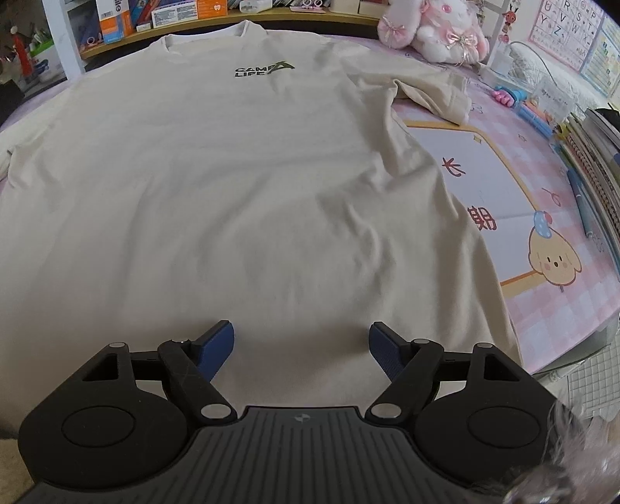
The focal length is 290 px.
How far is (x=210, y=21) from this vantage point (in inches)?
15.13

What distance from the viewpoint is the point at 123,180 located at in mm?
218

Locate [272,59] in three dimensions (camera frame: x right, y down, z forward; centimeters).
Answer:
(-3.8, -28.4, 34.4)

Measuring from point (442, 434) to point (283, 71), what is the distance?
1.288 ft

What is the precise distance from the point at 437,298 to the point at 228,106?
0.27 meters

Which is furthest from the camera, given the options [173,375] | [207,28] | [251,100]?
[207,28]

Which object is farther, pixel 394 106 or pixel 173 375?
pixel 394 106

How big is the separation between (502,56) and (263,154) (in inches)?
21.07

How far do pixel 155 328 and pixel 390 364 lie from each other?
13.7 cm

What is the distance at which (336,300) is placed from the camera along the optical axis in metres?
0.18

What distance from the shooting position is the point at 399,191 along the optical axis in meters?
0.22

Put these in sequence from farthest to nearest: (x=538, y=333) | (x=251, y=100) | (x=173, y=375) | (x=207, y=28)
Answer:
(x=207, y=28) > (x=251, y=100) > (x=538, y=333) > (x=173, y=375)

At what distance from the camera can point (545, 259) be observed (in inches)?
8.11

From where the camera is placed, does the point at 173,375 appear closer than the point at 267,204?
Yes

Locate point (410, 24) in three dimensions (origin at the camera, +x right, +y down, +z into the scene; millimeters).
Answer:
(198, -415, 362)

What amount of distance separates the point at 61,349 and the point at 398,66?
0.53m

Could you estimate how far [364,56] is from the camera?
368 mm

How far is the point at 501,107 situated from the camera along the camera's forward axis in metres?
0.36

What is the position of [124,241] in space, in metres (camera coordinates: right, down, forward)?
(-0.130, -0.012, 0.189)

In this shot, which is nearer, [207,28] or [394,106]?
[394,106]

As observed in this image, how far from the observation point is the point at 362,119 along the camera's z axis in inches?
10.72

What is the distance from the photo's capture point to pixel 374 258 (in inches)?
7.55

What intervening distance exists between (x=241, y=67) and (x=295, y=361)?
0.37m
